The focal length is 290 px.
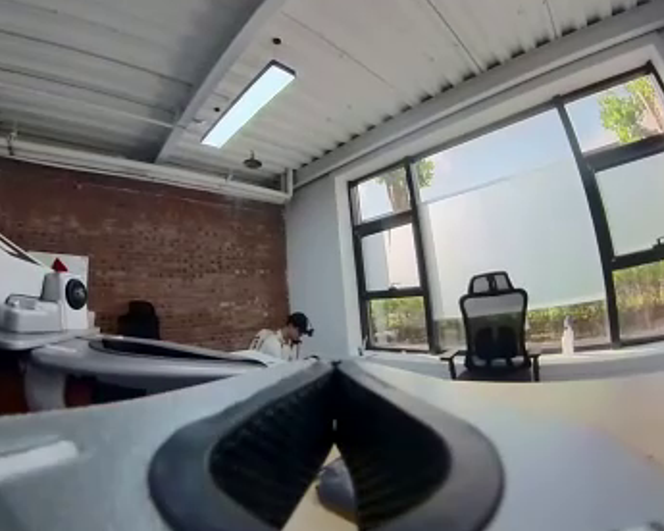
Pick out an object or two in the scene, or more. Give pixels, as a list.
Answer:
- grey garment [330,491]

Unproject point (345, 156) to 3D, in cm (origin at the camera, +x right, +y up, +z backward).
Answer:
(16.4, 132.3, -335.9)

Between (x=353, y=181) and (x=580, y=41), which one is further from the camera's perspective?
(x=353, y=181)

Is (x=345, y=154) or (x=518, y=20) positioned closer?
(x=518, y=20)

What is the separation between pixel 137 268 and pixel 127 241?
1.047 ft

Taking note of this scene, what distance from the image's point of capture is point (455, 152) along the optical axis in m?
2.815

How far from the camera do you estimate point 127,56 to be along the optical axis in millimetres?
1567

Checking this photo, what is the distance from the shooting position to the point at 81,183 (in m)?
2.514

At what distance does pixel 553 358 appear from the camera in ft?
6.617

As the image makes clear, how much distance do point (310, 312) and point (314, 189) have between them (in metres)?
1.697

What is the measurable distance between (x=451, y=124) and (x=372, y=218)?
59.81 inches

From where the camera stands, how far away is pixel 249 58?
183.1 centimetres

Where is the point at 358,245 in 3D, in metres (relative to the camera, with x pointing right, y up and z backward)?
(0.349, 0.257, -3.734)

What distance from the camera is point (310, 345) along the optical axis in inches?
154.33

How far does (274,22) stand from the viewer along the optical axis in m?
1.523

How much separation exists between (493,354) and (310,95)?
2.679 metres

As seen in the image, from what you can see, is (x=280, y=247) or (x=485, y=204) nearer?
(x=485, y=204)

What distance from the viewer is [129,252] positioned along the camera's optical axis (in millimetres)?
2856
